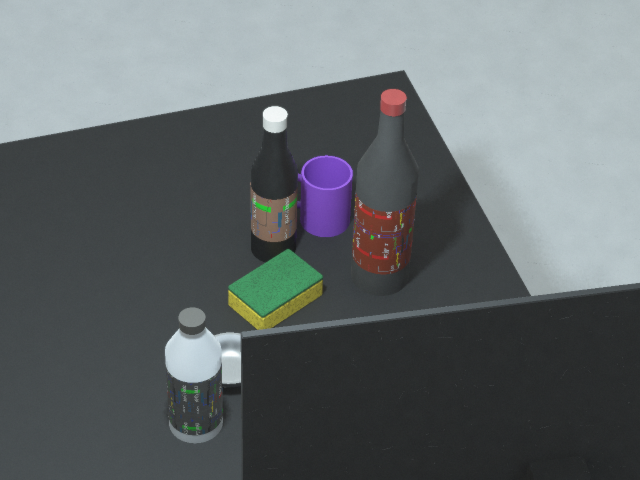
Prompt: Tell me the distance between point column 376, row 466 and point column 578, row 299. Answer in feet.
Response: 0.9 ft

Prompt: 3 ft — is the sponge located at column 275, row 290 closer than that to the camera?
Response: no

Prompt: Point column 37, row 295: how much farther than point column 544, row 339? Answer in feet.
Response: 2.1 ft

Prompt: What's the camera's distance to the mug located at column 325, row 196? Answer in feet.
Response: 7.0 ft

